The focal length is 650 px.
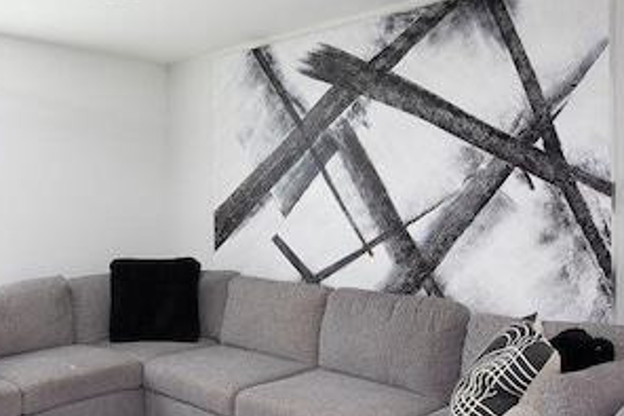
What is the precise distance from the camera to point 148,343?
4014 millimetres

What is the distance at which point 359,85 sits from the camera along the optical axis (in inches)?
154

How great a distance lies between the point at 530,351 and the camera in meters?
2.46

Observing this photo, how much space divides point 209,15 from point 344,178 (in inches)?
49.1

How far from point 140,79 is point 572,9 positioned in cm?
302

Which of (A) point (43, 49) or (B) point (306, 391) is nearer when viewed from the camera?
(B) point (306, 391)

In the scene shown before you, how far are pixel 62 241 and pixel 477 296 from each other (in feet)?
8.91

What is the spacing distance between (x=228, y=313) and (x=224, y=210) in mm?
847

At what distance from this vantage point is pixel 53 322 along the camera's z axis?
3.81 metres

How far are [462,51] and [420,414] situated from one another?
5.95ft

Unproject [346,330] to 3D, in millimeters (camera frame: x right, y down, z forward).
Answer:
(162, 641, 3509)

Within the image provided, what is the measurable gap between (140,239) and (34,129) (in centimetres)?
118

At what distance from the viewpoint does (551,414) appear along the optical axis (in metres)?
2.15

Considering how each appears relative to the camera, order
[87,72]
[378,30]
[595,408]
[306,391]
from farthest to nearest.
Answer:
[87,72]
[378,30]
[306,391]
[595,408]

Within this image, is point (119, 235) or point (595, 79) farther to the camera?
point (119, 235)

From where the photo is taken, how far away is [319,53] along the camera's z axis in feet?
13.4

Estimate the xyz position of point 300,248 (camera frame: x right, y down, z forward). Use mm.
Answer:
(-94, 251, 4175)

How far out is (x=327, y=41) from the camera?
4034mm

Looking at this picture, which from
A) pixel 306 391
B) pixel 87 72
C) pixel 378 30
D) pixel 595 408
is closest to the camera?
pixel 595 408

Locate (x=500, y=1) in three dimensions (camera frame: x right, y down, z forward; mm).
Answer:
(893, -1011, 3382)

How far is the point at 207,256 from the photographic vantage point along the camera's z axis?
4.75 metres

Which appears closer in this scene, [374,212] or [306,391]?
[306,391]

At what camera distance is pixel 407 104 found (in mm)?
3704
